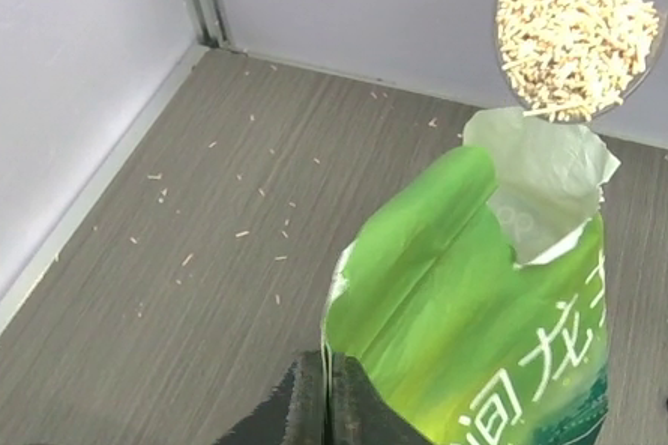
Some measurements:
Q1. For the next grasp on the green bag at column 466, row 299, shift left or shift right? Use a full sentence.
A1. For alignment with the green bag at column 466, row 299, the direction of travel is right.

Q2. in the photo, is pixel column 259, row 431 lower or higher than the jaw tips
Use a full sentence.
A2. Pixel column 259, row 431 is lower in the photo.

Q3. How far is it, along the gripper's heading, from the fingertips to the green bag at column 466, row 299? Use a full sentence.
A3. Depth-wise, along the approach, the green bag at column 466, row 299 lies in front of the fingers by 1.7 inches.

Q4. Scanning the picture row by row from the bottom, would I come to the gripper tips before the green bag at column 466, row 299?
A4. Yes.

